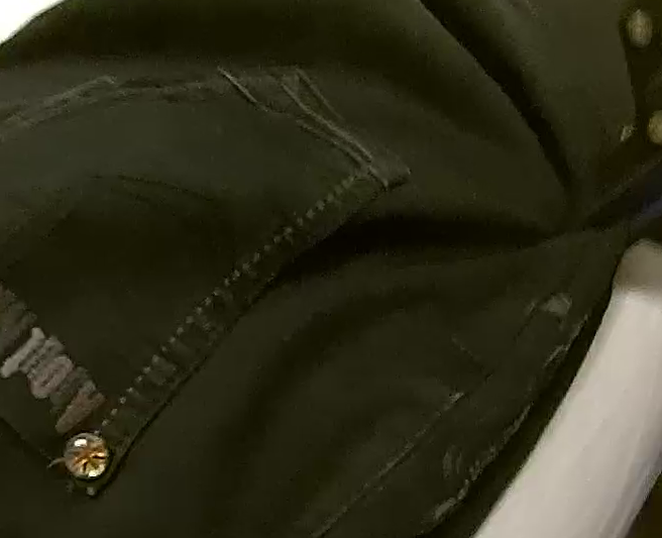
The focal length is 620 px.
> Check if the point at column 91, row 397 is closer to camera than the point at column 229, row 213.
Yep
> The pants at column 130, row 329 closer than the point at column 443, row 160?
Yep
> What's the 3D distance the point at column 91, row 397 to the pants at column 130, row 329? Give it in cm.
1.7 cm
> Camera-to-point at column 421, row 464 range? Give it in cm.
12.7 cm
> What distance is the point at column 194, row 272 from the camera at? Give it in cm.
14.0 cm
